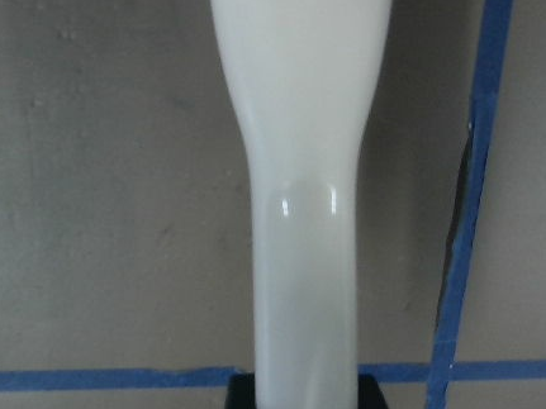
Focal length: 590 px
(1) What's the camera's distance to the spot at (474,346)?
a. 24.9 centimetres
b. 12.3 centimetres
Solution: a.
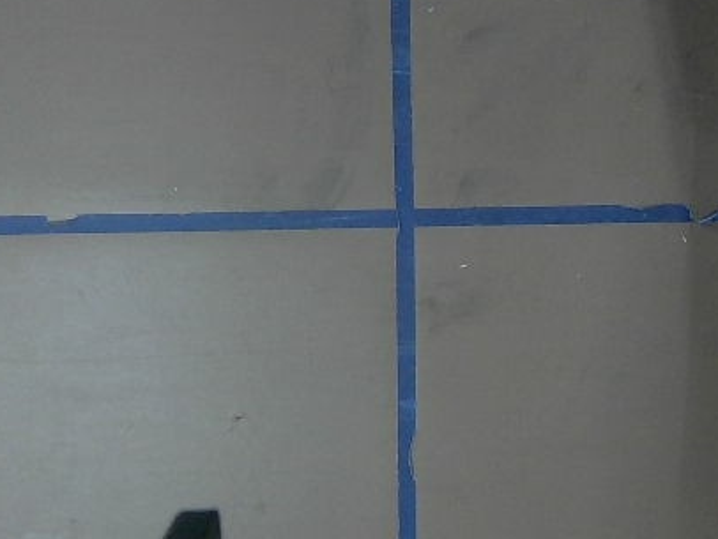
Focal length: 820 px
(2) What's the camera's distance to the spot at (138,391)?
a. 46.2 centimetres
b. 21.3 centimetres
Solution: a.
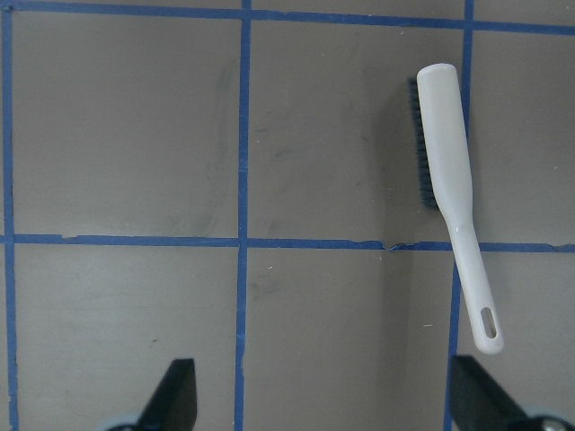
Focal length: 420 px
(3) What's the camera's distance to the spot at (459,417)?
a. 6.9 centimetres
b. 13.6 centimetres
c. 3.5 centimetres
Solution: b.
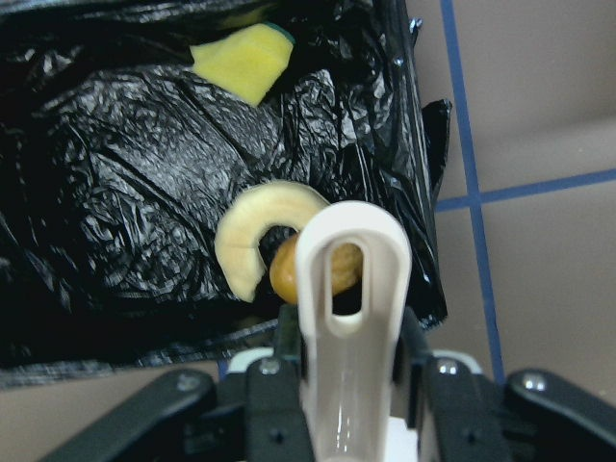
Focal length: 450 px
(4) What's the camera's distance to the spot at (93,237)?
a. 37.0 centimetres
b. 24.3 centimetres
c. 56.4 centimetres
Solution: a.
